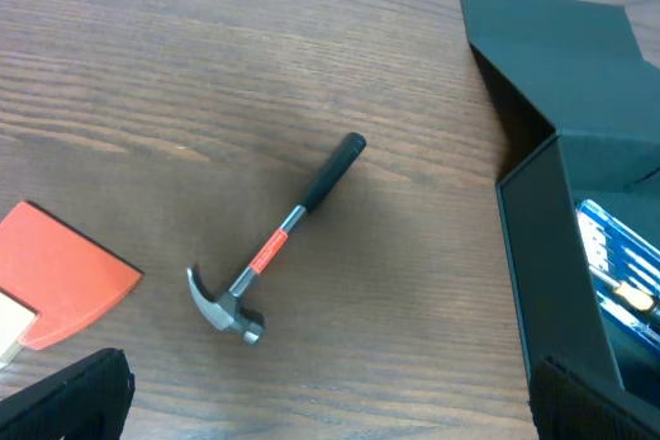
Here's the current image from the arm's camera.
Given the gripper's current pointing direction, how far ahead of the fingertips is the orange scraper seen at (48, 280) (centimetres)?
14.6
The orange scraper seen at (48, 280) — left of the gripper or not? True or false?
True
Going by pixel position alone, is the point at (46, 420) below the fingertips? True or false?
True
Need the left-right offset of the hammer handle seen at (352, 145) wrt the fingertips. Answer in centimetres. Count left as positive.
-1.6
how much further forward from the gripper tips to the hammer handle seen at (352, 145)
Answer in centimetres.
25.8
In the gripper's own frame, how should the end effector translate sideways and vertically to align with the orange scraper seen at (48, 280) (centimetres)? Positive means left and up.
17.9, -7.1
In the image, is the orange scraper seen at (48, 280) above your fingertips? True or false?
True
